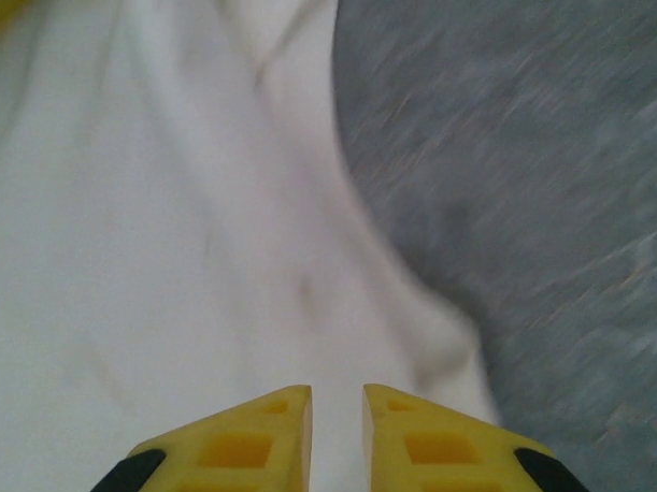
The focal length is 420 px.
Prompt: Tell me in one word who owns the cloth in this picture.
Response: Unknown

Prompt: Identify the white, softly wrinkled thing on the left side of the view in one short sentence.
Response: It is a piece of white cloth.

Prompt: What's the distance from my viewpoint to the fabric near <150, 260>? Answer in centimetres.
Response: ~17.8 cm.

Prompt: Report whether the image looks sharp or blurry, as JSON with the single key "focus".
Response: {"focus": "blurry"}

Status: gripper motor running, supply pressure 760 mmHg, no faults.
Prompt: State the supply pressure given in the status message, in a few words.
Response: 760 mmHg

